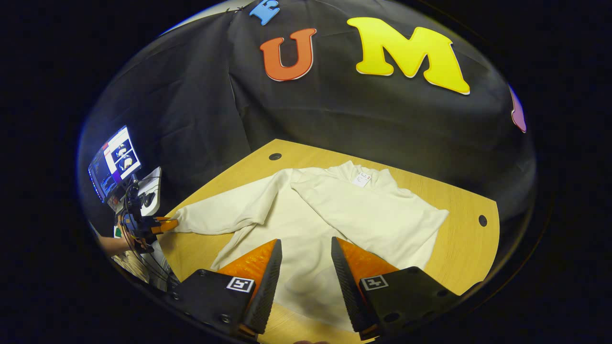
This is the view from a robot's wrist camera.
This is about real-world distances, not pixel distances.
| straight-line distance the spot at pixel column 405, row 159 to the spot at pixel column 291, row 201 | 41.7 cm |
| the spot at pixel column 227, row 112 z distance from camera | 74.4 cm |
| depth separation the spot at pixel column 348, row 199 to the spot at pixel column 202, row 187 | 13.8 cm |
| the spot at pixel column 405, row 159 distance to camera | 45.9 cm |
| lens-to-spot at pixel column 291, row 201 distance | 40.4 cm |
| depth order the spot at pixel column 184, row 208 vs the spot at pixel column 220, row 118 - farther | The spot at pixel column 220, row 118 |
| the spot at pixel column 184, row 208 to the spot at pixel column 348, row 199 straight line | 53.3 cm |
